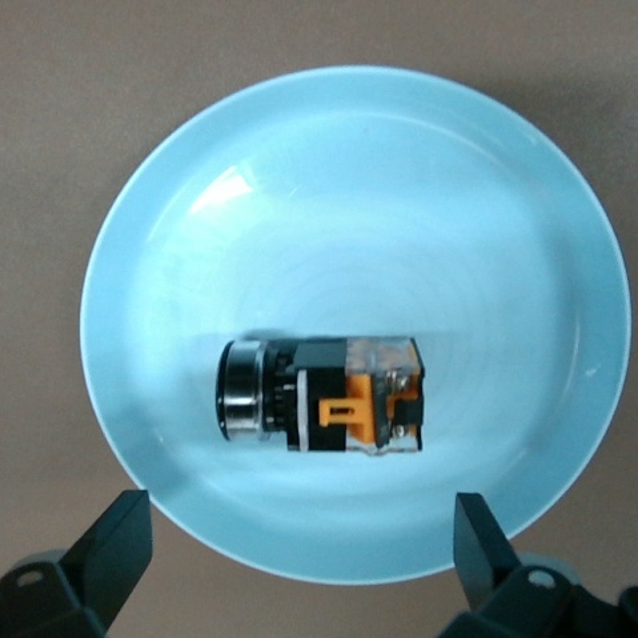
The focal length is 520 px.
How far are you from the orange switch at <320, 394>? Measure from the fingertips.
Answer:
About 4.1 centimeters
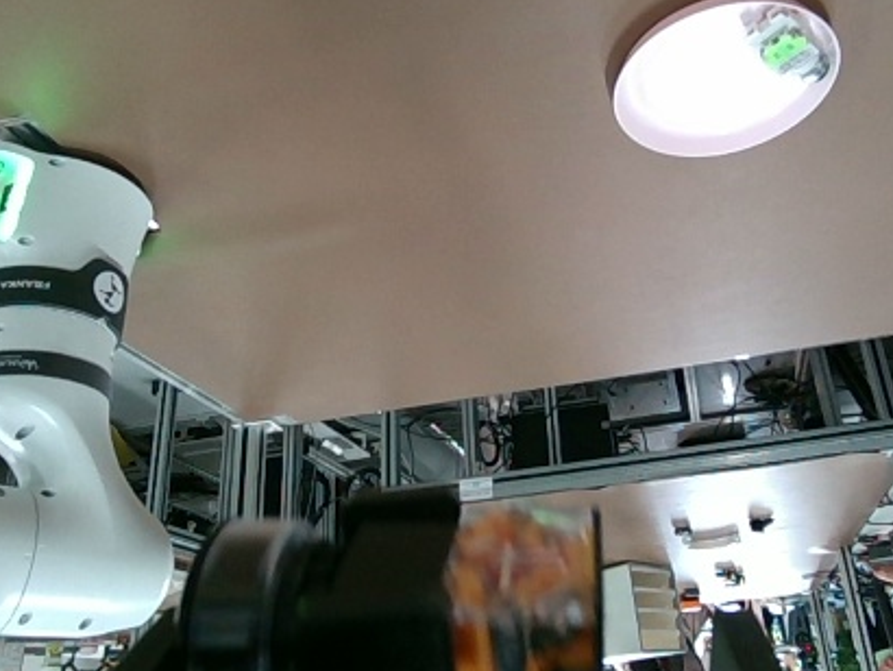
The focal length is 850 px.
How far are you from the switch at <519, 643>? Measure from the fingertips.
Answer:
About 2.6 centimeters
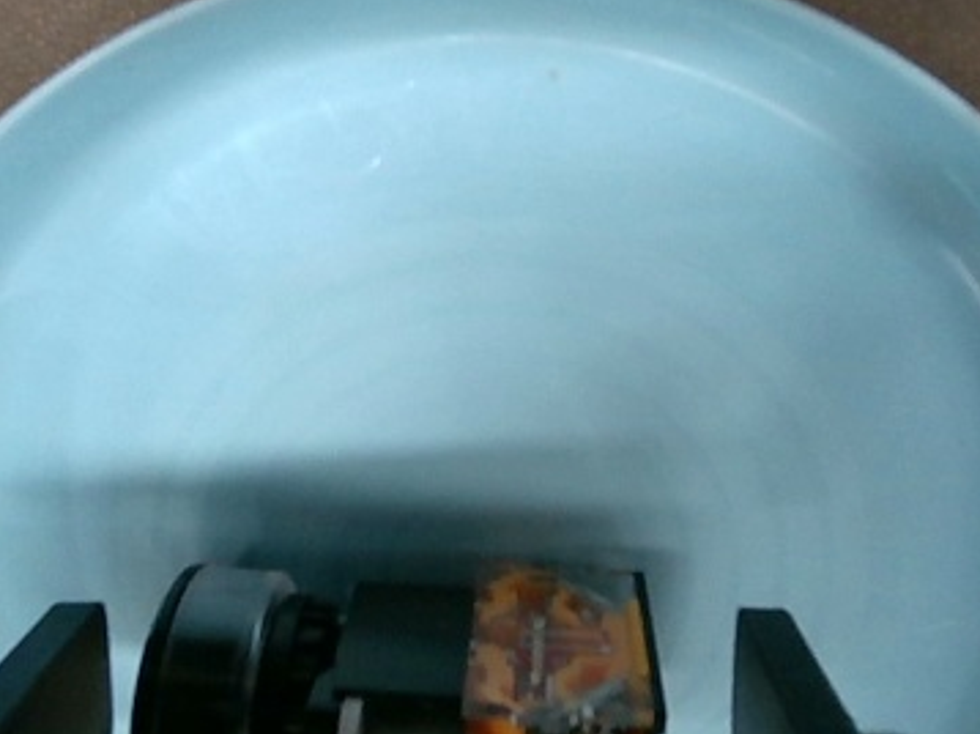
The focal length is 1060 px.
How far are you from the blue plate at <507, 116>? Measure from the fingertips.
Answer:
About 8.7 centimeters
